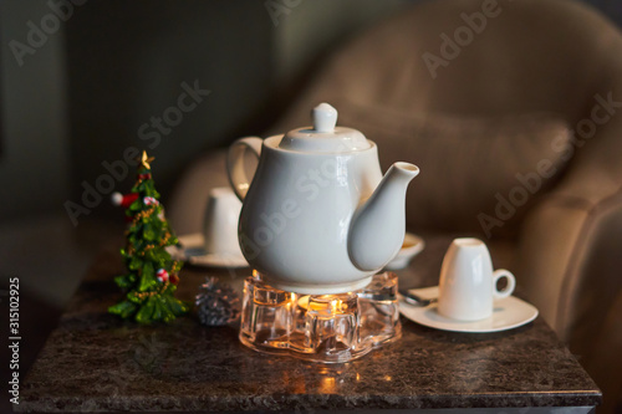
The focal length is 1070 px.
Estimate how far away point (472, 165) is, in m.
1.492
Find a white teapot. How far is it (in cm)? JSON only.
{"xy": [319, 208], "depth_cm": 88.2}
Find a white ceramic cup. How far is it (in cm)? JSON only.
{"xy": [470, 281], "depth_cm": 98.9}
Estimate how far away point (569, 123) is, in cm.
146.3
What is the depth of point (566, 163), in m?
1.432
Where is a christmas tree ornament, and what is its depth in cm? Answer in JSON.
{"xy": [147, 255], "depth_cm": 100.8}
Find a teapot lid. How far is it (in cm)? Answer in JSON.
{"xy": [324, 134], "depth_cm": 90.2}
